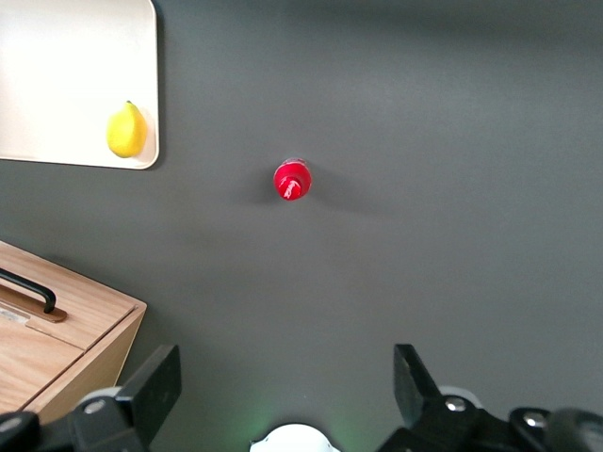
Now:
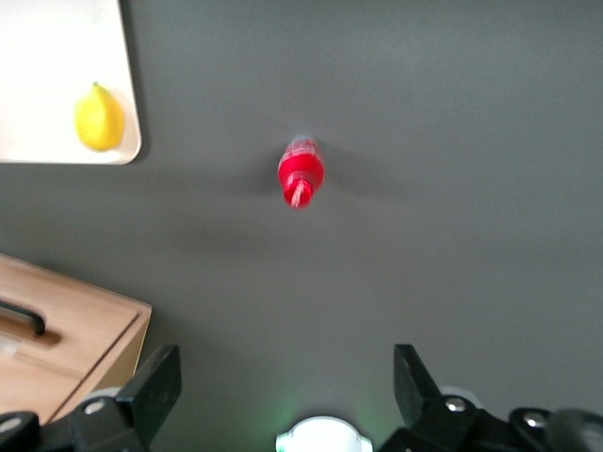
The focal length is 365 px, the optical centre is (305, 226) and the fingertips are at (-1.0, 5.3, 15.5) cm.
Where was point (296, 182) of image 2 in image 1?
[288, 181]
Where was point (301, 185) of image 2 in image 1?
[292, 182]
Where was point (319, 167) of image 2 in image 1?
[308, 175]
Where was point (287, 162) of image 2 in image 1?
[282, 168]
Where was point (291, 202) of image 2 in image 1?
[283, 195]
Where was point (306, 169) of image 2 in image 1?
[297, 173]
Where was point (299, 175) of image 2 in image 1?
[291, 177]
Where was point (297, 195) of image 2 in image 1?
[289, 190]
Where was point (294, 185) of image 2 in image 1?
[287, 183]
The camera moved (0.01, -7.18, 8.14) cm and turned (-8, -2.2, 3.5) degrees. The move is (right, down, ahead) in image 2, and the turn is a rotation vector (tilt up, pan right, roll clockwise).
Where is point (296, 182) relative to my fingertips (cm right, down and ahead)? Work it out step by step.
Same point in image 1: (288, 181)
Lens distortion: small
Without the rotation = (288, 181) rotated by (8, 2.2, -3.5) degrees = (297, 129)
Shift in y = 129 − 182 = -53 px
Pixels from centre = 129 − 226 = -97 px
Depth = (focal length × move down − pixels from centre × move ahead) / shift = (365 × (-7.18) − (-97) × 8.14) / (-53) = (-2620.7 − (-789.58)) / (-53) = -1831.12 / (-53) = 34.5 cm
Right of the camera = (x − centre x) × depth / focal length = (296 − 305) × 34.5 / 365 = -0.9 cm
Down from the camera = (y − centre y) × depth / focal length = (182 − 226) × 34.5 / 365 = -4.2 cm
Offset = (right, down, depth) − fingertips = (-0.9, -4.2, 34.5) − (-1.0, 5.3, 15.5) = (0.1, -9.5, 19.0) cm
Between the fingers? no
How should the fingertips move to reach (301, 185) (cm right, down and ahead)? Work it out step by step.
Same point in image 1: (292, 182)
Lens distortion: small
Without the rotation = (292, 182) rotated by (8, 2.2, -3.5) degrees = (302, 130)
Shift in y = 130 − 185 = -55 px
Pixels from centre = 130 − 226 = -96 px
Depth = (focal length × move down − pixels from centre × move ahead) / shift = (365 × (-7.18) − (-96) × 8.14) / (-55) = (-2620.7 − (-781.44)) / (-55) = -1839.26 / (-55) = 33.4 cm
Right of the camera = (x − centre x) × depth / focal length = (301 − 305) × 33.4 / 365 = -0.4 cm
Down from the camera = (y − centre y) × depth / focal length = (185 − 226) × 33.4 / 365 = -3.8 cm
Offset = (right, down, depth) − fingertips = (-0.4, -3.8, 33.4) − (-1.0, 5.3, 15.5) = (0.6, -9.1, 17.9) cm
Between the fingers? no
